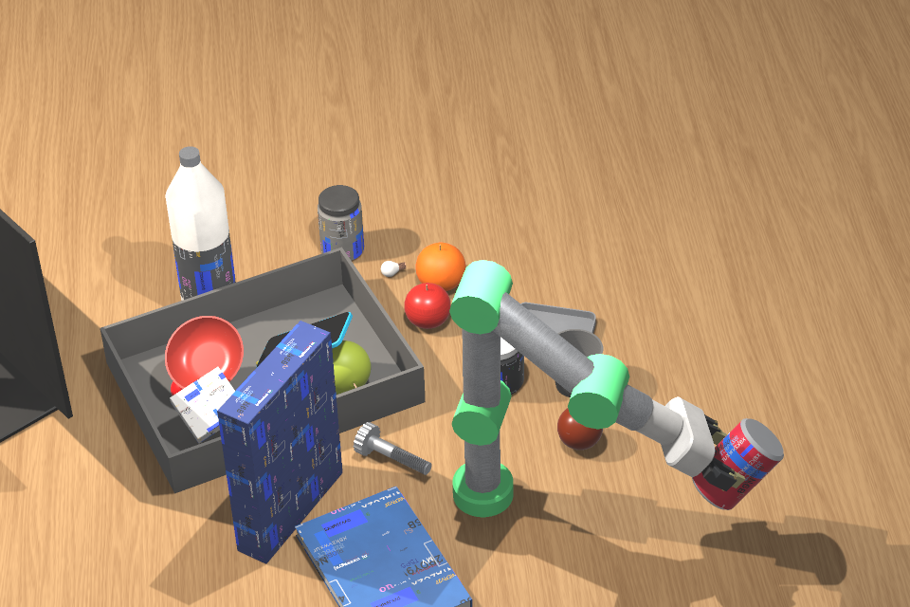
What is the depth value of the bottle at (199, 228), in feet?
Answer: It's about 9.9 ft away.
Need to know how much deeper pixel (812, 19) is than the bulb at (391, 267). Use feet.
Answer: Approximately 1.7 ft.
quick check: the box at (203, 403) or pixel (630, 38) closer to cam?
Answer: Pretty sure it's the box at (203, 403).
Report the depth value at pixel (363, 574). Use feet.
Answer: 9.1 ft from the camera.
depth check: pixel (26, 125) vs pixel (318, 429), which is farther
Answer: Pixel (26, 125) is more distant.
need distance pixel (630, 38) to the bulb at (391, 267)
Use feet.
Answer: Best guess: 2.5 ft.
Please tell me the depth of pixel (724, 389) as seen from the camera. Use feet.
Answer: That's 10.0 ft.
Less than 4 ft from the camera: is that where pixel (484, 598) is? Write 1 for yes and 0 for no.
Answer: 0
